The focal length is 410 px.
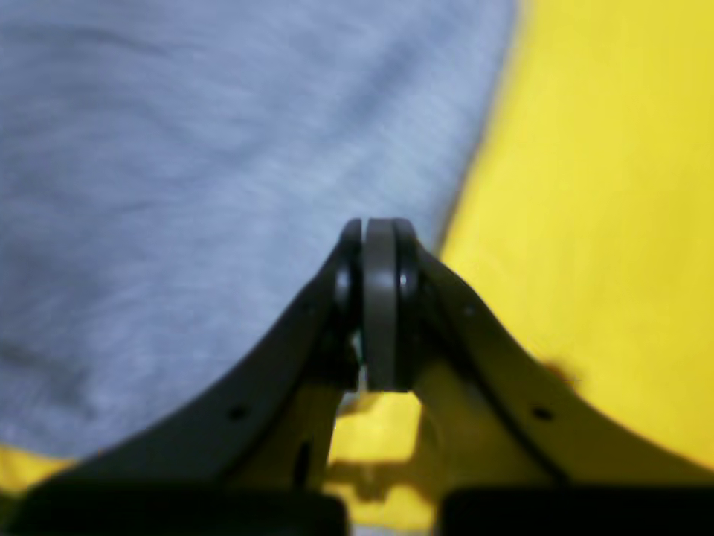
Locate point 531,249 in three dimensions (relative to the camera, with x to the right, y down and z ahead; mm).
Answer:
(101, -11, 229)

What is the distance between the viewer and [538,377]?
0.063m

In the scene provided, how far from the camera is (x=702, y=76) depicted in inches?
9.32

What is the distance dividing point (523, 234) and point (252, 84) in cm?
18.4

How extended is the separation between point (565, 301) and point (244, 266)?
0.602ft

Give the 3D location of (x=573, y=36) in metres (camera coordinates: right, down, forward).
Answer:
(0.136, -0.145, 0.245)

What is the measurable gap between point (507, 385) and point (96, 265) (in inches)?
9.80

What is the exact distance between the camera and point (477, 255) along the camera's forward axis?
0.755 ft

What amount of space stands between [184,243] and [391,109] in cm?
14.4

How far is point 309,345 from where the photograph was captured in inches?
2.88

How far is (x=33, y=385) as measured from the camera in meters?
0.234

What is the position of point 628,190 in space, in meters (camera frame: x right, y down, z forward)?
(0.161, -0.046, 0.230)

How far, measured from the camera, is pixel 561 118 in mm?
238

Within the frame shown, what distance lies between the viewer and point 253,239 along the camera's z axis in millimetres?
238

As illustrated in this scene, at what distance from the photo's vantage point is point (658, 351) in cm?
21.7

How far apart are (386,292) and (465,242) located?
6.04 inches

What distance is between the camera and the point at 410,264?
9.4cm

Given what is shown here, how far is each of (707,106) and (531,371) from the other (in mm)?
279
